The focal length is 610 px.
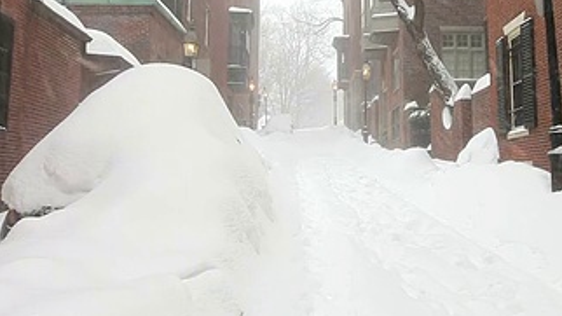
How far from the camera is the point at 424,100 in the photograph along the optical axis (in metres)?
25.5

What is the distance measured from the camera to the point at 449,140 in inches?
650

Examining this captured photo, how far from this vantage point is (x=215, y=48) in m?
34.8

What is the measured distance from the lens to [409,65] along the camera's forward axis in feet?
84.6

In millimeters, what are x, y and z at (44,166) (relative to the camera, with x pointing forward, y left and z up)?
(5508, 1935, -49)

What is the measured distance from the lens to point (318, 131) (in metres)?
34.7

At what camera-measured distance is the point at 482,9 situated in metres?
24.8

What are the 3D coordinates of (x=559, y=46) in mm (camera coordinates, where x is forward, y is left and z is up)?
(9428, -4575, 1822)

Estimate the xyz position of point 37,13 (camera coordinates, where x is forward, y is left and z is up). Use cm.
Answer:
(1212, 451, 276)

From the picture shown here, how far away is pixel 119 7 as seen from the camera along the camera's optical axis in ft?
64.0

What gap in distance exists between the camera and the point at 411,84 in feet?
84.0

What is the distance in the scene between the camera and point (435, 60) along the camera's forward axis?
17241 mm
